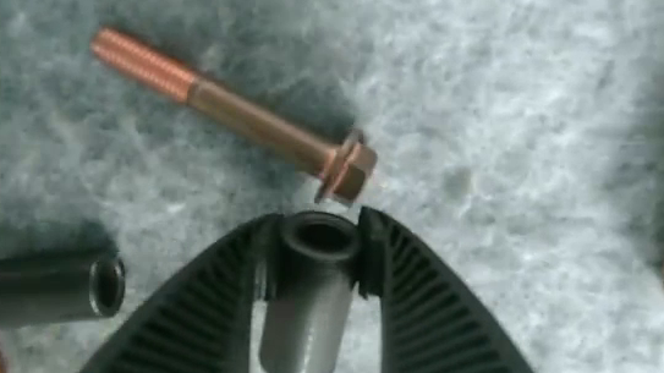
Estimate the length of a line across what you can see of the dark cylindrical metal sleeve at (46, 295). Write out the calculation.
Actual span ≈ 1.8 cm
Endpoints: (42, 253), (49, 323)
Apparent span = √((49 − 42)² + (323 − 253)²) = 70 px
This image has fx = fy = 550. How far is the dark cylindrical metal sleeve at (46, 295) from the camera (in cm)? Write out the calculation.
Distance = focal length × actual span ÷ apparent span = 550 × 1.8 ÷ 70 = 14.1 cm
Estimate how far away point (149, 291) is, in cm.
15.1
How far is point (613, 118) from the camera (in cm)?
13.5
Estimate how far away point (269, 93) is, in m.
0.139
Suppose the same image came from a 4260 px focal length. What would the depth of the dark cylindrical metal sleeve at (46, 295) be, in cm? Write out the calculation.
Distance = focal length × actual span ÷ apparent span = 4260 × 1.8 ÷ 70 = 109.5 cm
